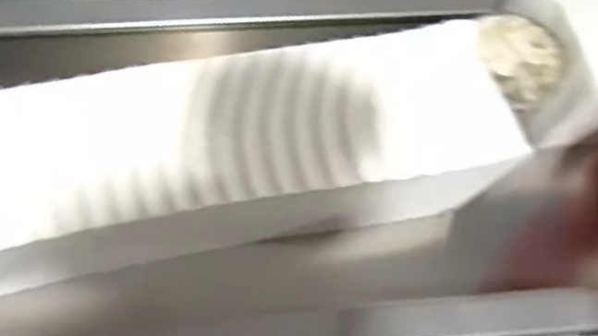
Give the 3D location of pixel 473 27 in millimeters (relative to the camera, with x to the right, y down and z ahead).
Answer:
(132, -107, 522)

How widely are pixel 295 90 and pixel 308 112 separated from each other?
1.9 centimetres

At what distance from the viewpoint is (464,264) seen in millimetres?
675

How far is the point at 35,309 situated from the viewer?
21.82 inches

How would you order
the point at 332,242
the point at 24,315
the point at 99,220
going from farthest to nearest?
the point at 332,242 > the point at 24,315 > the point at 99,220

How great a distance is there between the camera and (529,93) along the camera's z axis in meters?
0.53

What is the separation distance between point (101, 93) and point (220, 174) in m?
0.10

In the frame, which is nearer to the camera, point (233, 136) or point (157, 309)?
point (233, 136)

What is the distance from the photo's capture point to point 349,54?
1.610ft

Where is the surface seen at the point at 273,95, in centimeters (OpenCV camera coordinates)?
(-1.8, -5.1, 47.7)

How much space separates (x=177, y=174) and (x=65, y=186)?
75 millimetres

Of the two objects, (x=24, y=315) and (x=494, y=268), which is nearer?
(x=24, y=315)

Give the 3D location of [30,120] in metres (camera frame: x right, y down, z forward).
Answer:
(-0.180, -0.032, 0.451)

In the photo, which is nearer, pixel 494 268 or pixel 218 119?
pixel 218 119

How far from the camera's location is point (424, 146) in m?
0.47

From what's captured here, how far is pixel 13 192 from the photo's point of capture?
44.0 cm

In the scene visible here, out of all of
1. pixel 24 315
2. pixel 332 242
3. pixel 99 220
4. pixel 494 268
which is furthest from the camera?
pixel 494 268

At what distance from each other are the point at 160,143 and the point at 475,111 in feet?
0.73

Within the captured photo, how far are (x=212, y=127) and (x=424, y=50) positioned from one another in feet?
0.54

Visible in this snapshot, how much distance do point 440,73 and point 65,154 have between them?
26.8 centimetres

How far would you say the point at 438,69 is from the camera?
0.50 meters

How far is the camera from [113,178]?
0.45 m

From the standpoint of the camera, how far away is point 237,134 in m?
0.46
